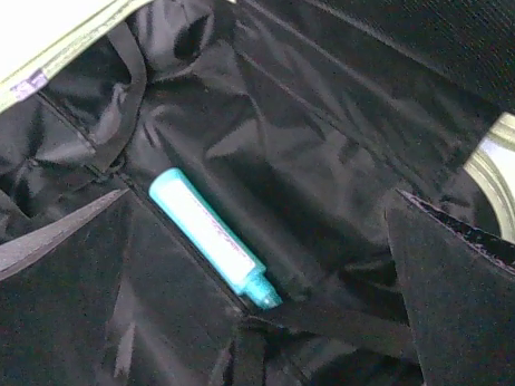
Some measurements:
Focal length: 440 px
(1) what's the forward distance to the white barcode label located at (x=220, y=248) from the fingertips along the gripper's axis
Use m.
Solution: About 0.096 meters along the axis.
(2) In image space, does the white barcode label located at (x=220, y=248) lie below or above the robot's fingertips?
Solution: In the 2D image, the white barcode label located at (x=220, y=248) is below the robot's fingertips.
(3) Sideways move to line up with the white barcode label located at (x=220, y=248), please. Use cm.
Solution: That's 3.5 centimeters left.
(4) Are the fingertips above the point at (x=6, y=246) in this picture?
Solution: Yes.
